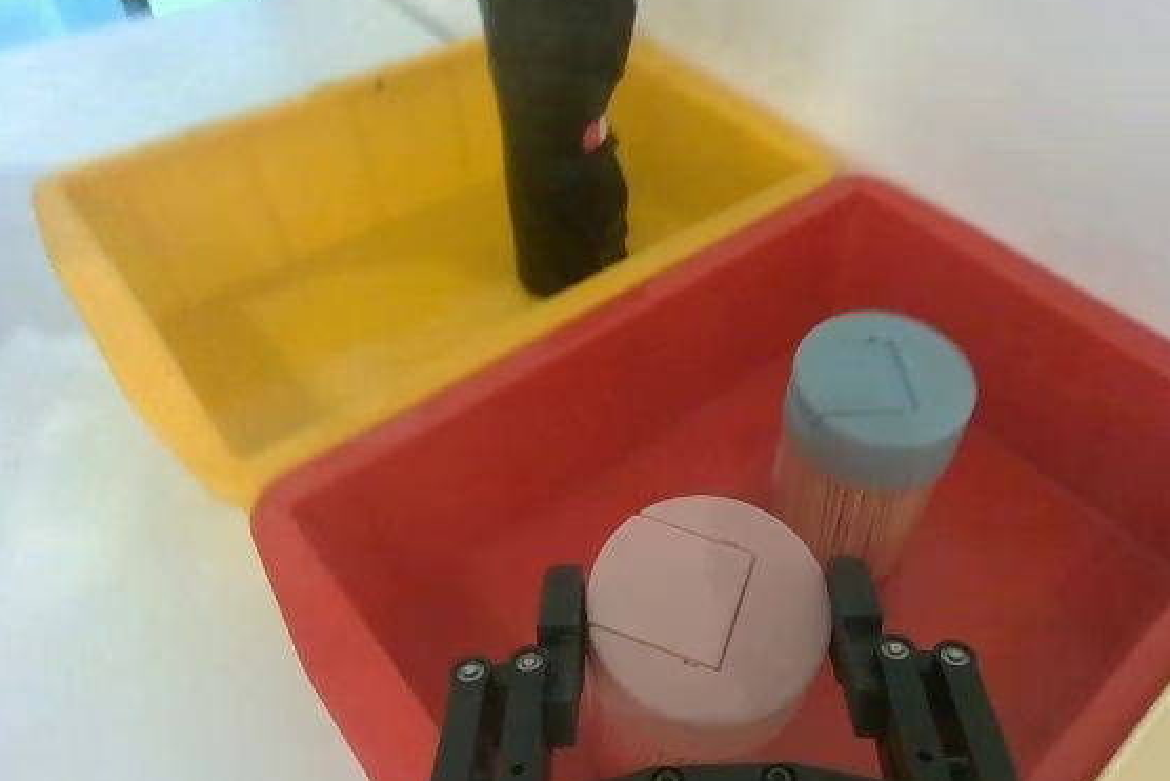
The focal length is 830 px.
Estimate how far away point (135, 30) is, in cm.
51.5
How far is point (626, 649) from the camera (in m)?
0.169
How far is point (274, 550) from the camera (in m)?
0.200
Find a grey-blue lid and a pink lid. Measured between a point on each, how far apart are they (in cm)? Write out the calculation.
Grey-blue lid: at (880, 401), depth ~ 21.9 cm
Pink lid: at (705, 596), depth ~ 17.5 cm
Gap in the image plane ~ 6.3 cm
Depth gap = 21.9 - 17.5 = 4.4 cm
Distance = sqrt(gap in the image plane**2 + depth gap**2) = sqrt(6.3**2 + 4.4**2) = 7.7 cm
